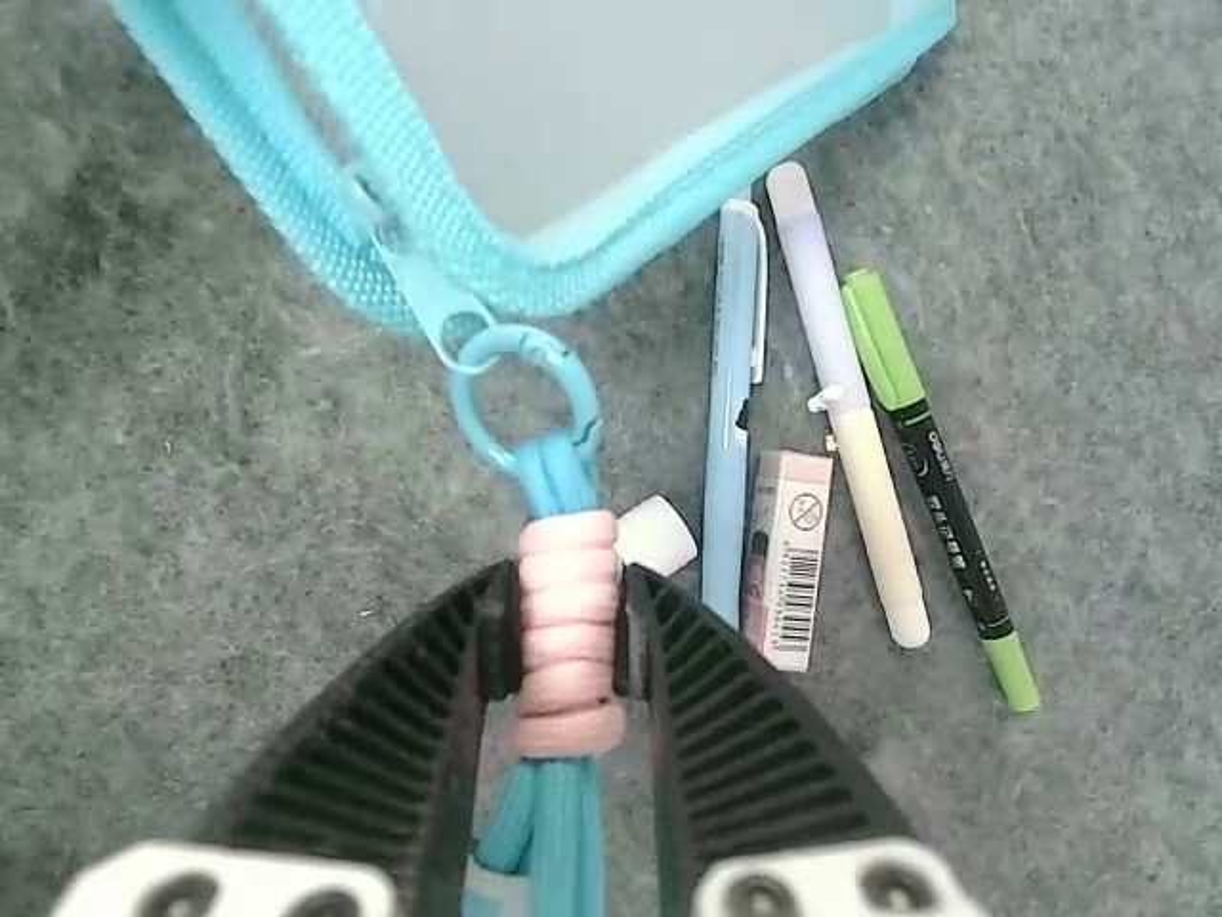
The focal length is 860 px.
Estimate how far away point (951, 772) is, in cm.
26.1
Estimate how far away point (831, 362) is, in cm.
24.1
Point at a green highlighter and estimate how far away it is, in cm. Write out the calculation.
Position in the image: (884, 354)
Edge pixels: (852, 273), (1027, 711)
Apparent span = sqrt((1027 - 852)^2 + (711 - 273)^2) = 472 px
True span: about 14.3 cm
Distance from the camera = focal length * true span / apparent span = 860 * 14.3 / 472 = 26.1 cm
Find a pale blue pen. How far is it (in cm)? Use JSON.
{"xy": [739, 319], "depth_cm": 23.3}
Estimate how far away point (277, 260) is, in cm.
21.1
